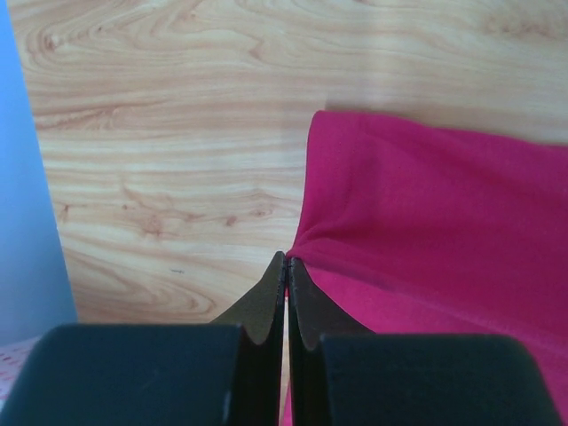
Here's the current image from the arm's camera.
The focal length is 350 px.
### Need depth of the red t-shirt at (x=444, y=222) from the camera. Report lengths in meters.
about 0.168 m

### Let me know whether the surface at (x=447, y=25) is farther from the camera than 0.06 m. Return a boolean.
true

### Need to know if the surface at (x=266, y=37) is further from the camera than the surface at (x=87, y=43). Return a boolean.
false

### So how far away from us is the surface at (x=126, y=199) in this picture in meters?
about 0.251 m

### What depth would a depth sensor at the camera report for the surface at (x=446, y=285) in meters?
about 0.177 m

### Tell me the distance between the camera and the surface at (x=179, y=209). Report lengths in meters.
about 0.234 m

### Find the depth of the surface at (x=469, y=398). Report lengths in meters.
about 0.029 m

